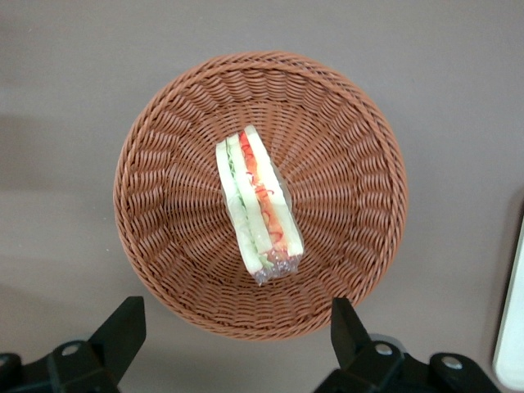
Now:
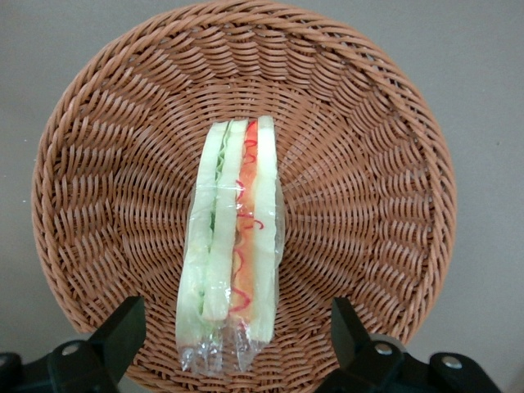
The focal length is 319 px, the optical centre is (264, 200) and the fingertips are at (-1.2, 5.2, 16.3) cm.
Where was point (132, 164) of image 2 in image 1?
[172, 194]
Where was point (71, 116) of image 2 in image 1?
[127, 175]
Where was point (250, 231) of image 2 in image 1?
[267, 197]
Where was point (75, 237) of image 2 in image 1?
[155, 255]
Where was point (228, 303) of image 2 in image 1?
[270, 240]
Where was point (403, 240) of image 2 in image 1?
[375, 206]
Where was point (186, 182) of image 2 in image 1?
[212, 190]
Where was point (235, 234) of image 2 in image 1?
[258, 203]
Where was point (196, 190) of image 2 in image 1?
[224, 188]
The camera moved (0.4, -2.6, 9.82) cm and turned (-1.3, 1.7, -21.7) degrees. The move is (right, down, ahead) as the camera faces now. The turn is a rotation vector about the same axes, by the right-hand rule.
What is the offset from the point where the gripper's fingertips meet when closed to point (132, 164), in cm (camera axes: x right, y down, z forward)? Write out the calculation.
Same point in image 1: (172, 194)
Lens distortion: small
Without the rotation = (172, 194) rotated by (1.3, -1.7, 21.7) degrees = (172, 151)
Parallax in x = 172 - 132 = 40 px
Pixels from centre = 172 - 264 = -92 px
Depth = (focal length × move right - pixels from centre × move ahead) / parallax = (319 × 0.4 - (-92) × 9.82) / 40 = (127.6 - (-903.44)) / 40 = 1031.04 / 40 = 25.8 cm
Right of the camera = (x - centre x) × depth / focal length = (132 - 264) × 25.8 / 319 = -10.7 cm
Down from the camera = (y - centre y) × depth / focal length = (164 - 200) × 25.8 / 319 = -2.9 cm
From the fingertips = (right, down, depth) - fingertips = (-10.7, -2.9, 25.8) - (-1.2, 5.2, 16.3) = (-9.5, -8.1, 9.5) cm
Between the fingers? no
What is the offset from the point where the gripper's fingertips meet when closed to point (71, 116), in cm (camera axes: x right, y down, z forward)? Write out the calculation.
Same point in image 1: (127, 175)
Lens distortion: small
Without the rotation = (127, 175) rotated by (1.3, -1.7, 21.7) degrees = (136, 116)
Parallax in x = 136 - 71 = 65 px
Pixels from centre = 136 - 264 = -128 px
Depth = (focal length × move right - pixels from centre × move ahead) / parallax = (319 × 0.4 - (-128) × 9.82) / 65 = (127.6 - (-1256.96)) / 65 = 1384.56 / 65 = 21.3 cm
Right of the camera ≈ -13.0 cm
Down from the camera ≈ -5.7 cm
From the fingertips = (right, down, depth) - fingertips = (-13.0, -5.7, 21.3) - (-1.2, 5.2, 16.3) = (-11.8, -10.9, 5.0) cm
Between the fingers? no
